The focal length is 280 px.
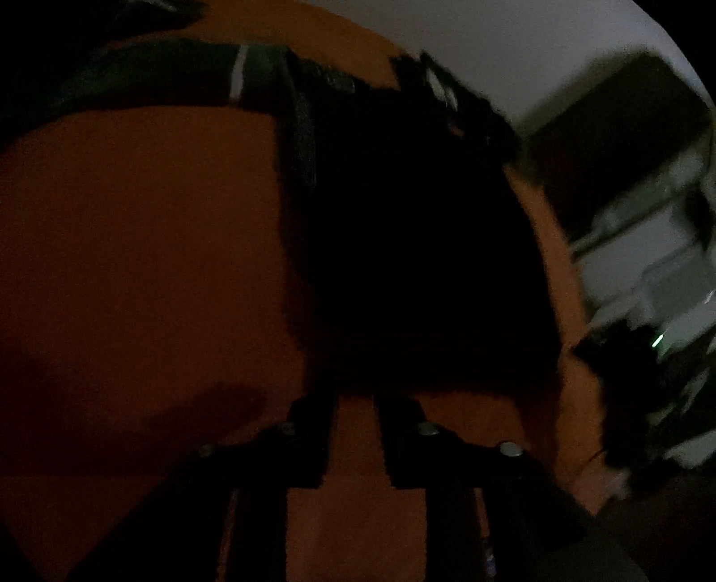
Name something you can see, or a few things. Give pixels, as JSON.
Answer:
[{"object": "dark cabinet", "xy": [617, 130]}, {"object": "black garment", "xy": [412, 250]}]

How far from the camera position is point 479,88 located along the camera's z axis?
2.792 ft

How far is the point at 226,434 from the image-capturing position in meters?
0.115
